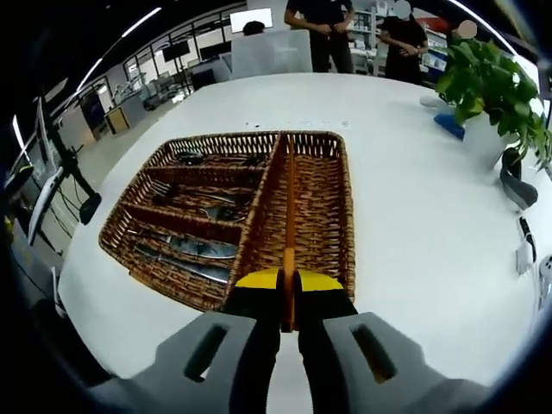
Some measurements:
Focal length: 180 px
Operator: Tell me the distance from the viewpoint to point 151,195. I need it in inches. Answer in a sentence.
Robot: Relative to the camera, point 151,195 sits at a depth of 10.7 in.
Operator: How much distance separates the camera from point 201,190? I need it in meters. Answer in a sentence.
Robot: From where the picture was taken, point 201,190 is about 0.264 m away.
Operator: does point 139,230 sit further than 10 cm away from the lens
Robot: yes
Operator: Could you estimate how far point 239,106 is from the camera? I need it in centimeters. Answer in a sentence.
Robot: The range from the camera to point 239,106 is 50.8 cm.
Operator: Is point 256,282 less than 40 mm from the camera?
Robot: no
